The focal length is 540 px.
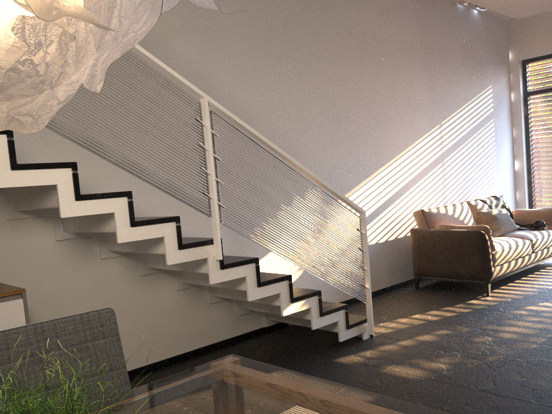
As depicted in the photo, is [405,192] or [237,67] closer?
[237,67]

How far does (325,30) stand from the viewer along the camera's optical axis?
5.53 meters

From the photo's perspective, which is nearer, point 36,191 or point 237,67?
point 36,191

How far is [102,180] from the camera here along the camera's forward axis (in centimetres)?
385

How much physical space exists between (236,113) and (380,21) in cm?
248

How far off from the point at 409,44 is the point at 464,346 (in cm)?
393

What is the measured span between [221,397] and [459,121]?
6.58 meters

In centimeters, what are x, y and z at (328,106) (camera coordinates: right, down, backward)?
(54, -102, -553)

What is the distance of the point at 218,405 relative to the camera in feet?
4.99

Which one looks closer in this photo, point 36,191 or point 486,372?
point 36,191

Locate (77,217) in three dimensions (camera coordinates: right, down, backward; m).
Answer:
(-1.26, 0.06, -3.43)

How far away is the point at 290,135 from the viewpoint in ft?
16.9

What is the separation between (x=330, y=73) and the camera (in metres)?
5.56

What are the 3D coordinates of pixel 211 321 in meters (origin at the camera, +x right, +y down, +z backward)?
(-0.53, 0.95, -4.45)

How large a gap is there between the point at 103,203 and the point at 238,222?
0.89 meters

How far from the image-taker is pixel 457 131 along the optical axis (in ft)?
24.0

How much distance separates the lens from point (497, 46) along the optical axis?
8.20 meters

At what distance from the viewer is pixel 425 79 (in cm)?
679

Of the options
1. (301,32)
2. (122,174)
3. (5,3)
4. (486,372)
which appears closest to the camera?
(5,3)

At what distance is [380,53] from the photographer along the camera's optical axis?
20.2ft

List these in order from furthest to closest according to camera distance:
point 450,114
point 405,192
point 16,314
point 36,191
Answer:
point 450,114, point 405,192, point 36,191, point 16,314

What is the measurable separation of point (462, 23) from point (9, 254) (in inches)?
256

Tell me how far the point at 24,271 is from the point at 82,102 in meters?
1.32
